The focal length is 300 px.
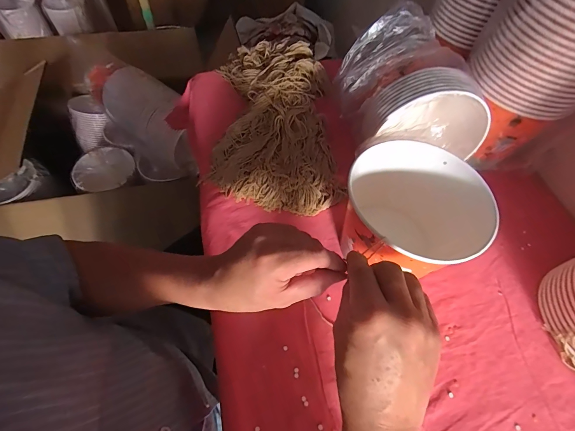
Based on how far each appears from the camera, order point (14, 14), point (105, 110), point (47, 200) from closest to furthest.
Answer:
point (47, 200) < point (105, 110) < point (14, 14)

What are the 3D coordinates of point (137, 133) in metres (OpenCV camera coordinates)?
(-0.436, -0.238, 0.880)

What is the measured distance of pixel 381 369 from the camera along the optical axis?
0.215 m

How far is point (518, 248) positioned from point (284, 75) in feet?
1.578

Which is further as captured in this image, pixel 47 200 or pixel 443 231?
pixel 47 200

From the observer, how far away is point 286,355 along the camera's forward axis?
1.201ft

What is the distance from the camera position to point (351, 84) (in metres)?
0.510

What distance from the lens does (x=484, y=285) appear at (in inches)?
17.01

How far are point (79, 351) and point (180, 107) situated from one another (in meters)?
0.560

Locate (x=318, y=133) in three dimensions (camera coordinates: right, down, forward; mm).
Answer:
(53, -140, 518)

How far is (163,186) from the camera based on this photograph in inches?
32.88

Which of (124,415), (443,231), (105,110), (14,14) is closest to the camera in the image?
(124,415)

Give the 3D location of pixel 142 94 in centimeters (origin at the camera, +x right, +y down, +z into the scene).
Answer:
(-41.4, -34.5, 86.1)

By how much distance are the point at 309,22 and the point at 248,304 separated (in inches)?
45.53

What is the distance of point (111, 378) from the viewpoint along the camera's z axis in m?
0.299

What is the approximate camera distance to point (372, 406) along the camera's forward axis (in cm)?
21.7

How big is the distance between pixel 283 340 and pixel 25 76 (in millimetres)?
1178

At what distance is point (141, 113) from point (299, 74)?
1.678 feet

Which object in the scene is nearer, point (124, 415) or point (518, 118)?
point (124, 415)

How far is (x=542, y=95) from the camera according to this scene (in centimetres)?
41.3

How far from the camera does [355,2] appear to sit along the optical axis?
1105 millimetres

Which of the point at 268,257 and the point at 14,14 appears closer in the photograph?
the point at 268,257

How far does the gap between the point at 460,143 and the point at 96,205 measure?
2.830ft
